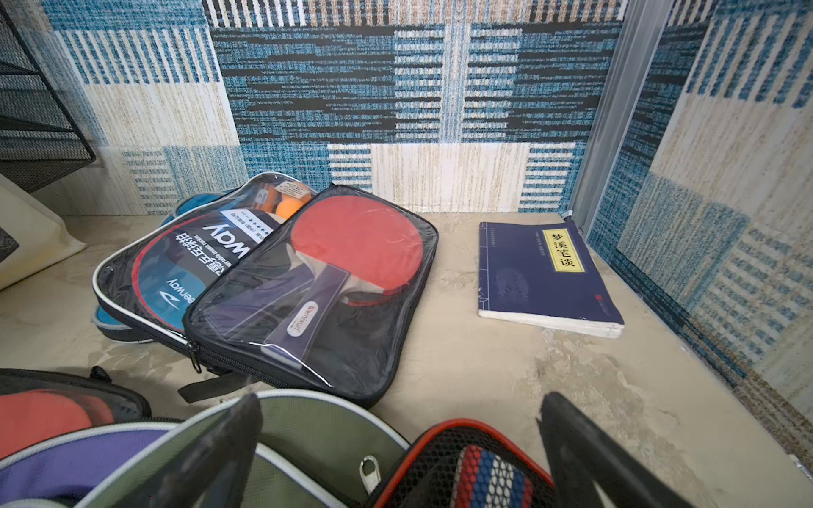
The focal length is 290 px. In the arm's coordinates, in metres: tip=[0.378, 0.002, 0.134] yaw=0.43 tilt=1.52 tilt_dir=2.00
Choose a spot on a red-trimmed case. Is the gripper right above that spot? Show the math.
Red-trimmed case: at (444, 445)
Going straight down, the gripper lands at: (404, 497)
Offset right in the image ≈ 0.019 m
Offset up in the image ≈ 0.019 m
Image right, in the arm's axes = (cos(yaw), sin(yaw)) = (cos(0.43), sin(0.43)) = (0.909, 0.417)
Image up, in the arm's axes = (-sin(yaw), cos(yaw)) = (-0.417, 0.909)
Move = offset right · image right + offset up · image up = 0.019 · (0.909, 0.417) + 0.019 · (-0.417, 0.909) = (0.009, 0.025) m
Goal = tip + move = (0.378, 0.002) + (0.009, 0.025) = (0.387, 0.027) m
Distance to move = √(0.009² + 0.025²) = 0.027 m
Lined up (within 0.02 m)? 0.027 ≥ 0.02, so no
